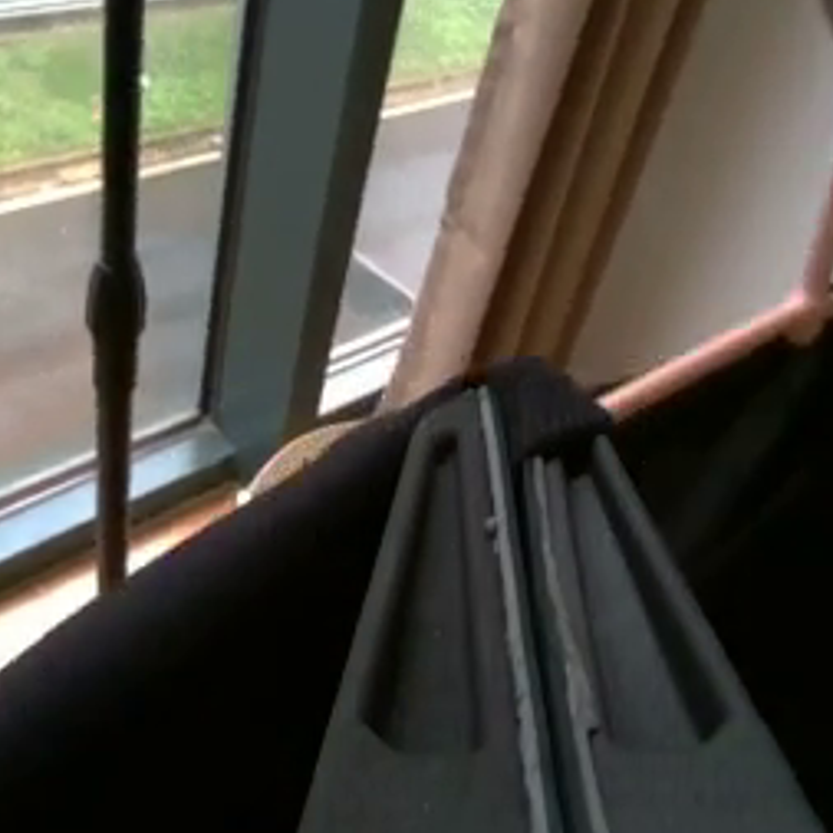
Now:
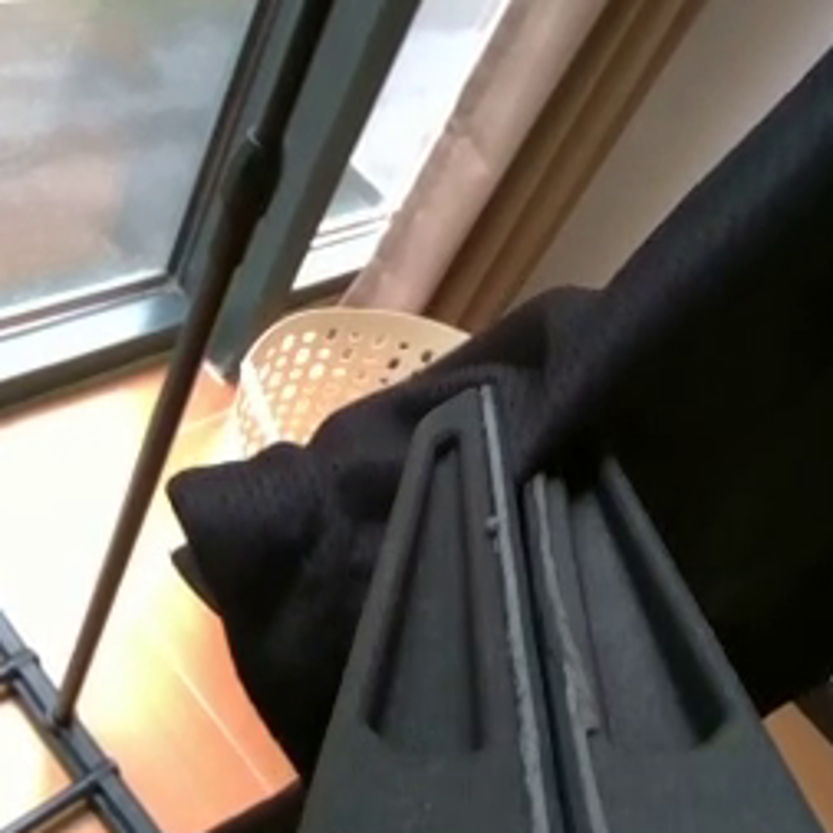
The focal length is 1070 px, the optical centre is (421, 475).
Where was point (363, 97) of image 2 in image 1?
[345, 208]
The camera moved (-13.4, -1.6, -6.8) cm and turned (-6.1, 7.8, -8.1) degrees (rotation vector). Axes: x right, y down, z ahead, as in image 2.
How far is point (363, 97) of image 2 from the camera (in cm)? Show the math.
Match in image 1: (345, 208)
Lens distortion: small
With the camera's turn undone = (345, 208) rotated by (6.1, -7.8, 8.1) degrees = (241, 58)
Disparity in x = 241 − 363 = -122 px
Pixels from centre = 241 − 421 = -180 px
Depth = (focal length × move right − pixels from centre × move ahead) ÷ disparity = (1070 × (-13.4) − (-180) × (-6.8)) ÷ (-122) = (-14338 − 1224) ÷ (-122) = -15562 ÷ (-122) = 127.6 cm
